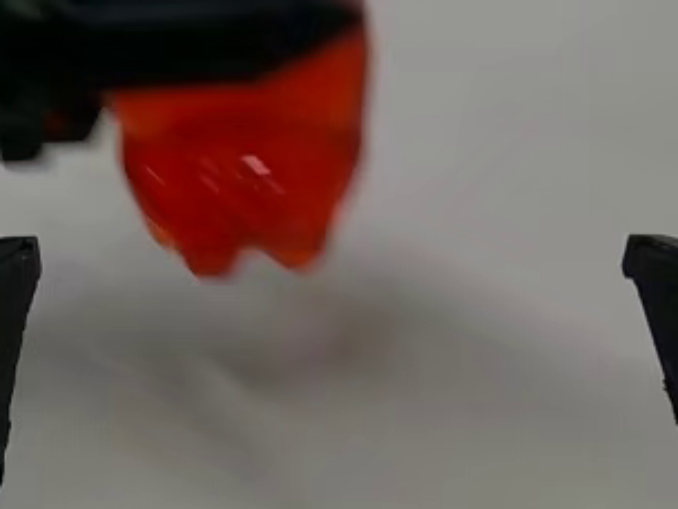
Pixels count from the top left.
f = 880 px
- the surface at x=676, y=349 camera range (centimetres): 9.8
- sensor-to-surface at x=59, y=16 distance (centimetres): 20.7
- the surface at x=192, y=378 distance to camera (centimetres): 28.5
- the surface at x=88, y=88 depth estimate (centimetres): 21.9
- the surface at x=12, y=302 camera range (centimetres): 9.2
